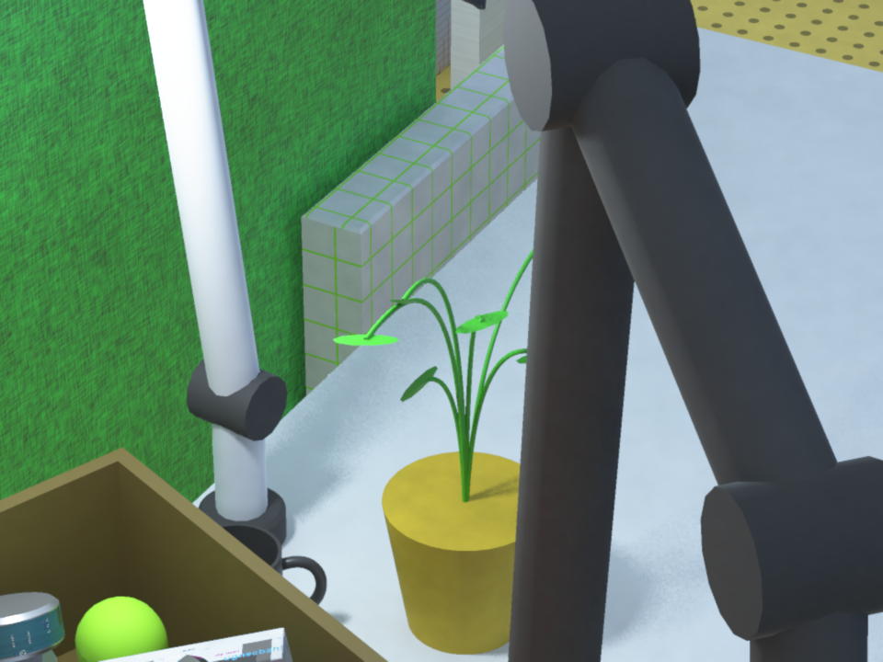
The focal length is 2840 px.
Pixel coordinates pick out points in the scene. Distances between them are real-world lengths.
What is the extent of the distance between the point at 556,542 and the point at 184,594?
49.5 cm

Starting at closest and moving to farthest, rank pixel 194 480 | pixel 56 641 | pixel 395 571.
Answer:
pixel 56 641 < pixel 395 571 < pixel 194 480

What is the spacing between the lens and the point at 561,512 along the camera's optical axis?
1.866 metres

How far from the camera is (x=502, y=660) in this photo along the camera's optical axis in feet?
7.717

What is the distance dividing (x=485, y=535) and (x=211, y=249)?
1.046 feet

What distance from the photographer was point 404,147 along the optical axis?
135.80 inches

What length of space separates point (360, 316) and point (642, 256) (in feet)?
5.730

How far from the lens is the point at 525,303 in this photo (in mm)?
2815

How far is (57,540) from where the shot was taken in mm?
2290

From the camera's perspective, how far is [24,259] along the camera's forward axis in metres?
2.845

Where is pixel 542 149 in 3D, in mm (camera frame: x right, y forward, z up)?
(61, 1720, 110)

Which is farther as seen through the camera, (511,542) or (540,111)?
(511,542)

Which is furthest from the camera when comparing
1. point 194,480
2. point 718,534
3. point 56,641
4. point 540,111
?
point 194,480

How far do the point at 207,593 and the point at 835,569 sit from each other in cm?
83.3

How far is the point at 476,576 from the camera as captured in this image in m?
2.295

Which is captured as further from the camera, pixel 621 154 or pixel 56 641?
pixel 56 641

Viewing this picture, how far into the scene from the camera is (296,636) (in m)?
2.155

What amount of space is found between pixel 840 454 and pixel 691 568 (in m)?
0.226

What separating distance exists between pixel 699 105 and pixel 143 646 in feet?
3.943

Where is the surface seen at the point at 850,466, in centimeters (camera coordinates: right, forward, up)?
(22.4, 155.6, -7.4)

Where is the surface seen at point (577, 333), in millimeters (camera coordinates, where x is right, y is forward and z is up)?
(85, 1775, -1)

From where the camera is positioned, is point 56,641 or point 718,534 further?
point 56,641

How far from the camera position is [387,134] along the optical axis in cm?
349.0
